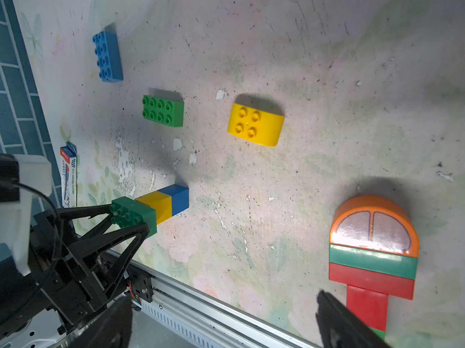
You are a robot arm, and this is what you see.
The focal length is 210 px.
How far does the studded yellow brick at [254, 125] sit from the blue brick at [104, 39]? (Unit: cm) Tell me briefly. roughly 29.0 cm
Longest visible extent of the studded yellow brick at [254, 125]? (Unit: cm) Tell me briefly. 5.8 cm or so.
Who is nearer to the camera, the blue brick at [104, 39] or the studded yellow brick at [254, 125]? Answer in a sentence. The nearer one is the studded yellow brick.
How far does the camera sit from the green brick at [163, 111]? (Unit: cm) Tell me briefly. About 28.9 cm.
